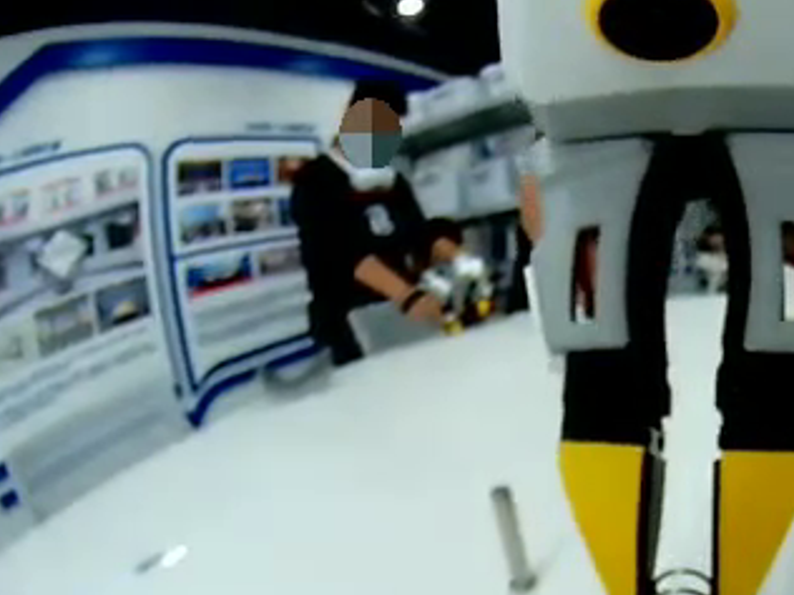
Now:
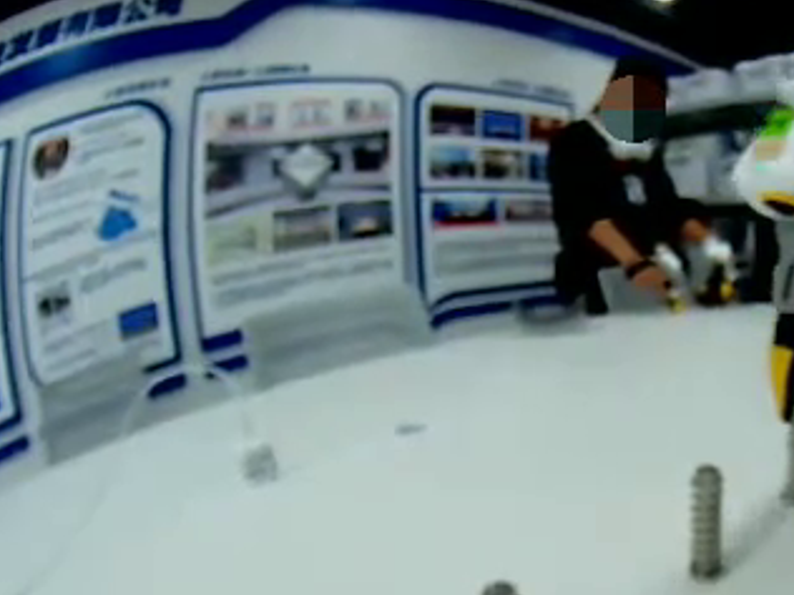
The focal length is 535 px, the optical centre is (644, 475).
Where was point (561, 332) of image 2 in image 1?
[312, 391]
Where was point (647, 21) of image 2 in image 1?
[391, 37]
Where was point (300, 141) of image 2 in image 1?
[54, 228]
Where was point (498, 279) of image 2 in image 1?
[260, 340]
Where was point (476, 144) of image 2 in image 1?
[224, 198]
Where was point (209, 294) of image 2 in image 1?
out of view
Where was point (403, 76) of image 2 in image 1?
[150, 136]
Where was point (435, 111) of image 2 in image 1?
[183, 170]
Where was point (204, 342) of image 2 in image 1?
out of view
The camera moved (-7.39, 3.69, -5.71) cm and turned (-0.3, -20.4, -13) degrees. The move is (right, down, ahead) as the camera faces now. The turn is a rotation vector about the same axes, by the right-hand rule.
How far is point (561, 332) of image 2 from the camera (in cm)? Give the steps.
Match in image 1: (312, 391)
Lens distortion: too large to triangulate
Depth ≈ 111.0 cm
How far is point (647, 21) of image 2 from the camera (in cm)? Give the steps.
Match in image 1: (391, 37)
Lens distortion: too large to triangulate
Depth ≈ 255.7 cm
